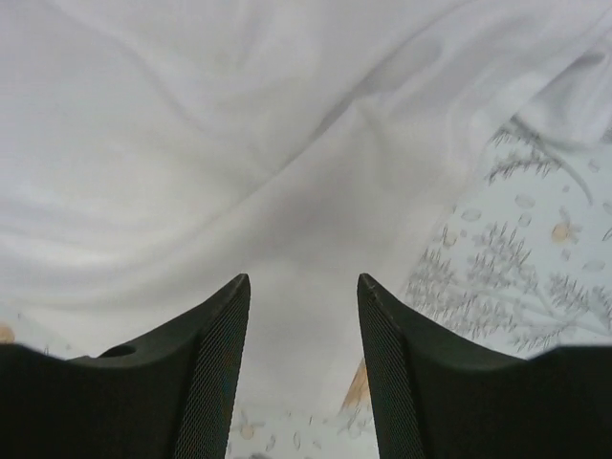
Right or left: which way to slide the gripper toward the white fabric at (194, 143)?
left
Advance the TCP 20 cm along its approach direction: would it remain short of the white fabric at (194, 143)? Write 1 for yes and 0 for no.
0
